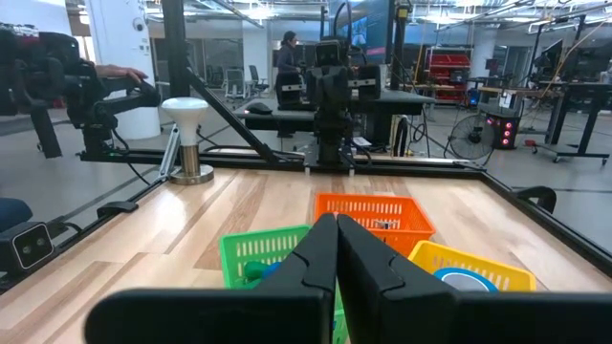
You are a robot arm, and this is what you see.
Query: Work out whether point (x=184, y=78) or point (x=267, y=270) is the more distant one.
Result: point (x=184, y=78)
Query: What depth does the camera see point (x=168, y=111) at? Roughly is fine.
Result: approximately 0.62 m
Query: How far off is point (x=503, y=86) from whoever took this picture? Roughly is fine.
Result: approximately 3.77 m
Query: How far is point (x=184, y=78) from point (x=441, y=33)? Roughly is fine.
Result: approximately 4.13 m
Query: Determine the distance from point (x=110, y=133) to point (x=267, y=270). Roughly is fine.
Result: approximately 0.67 m
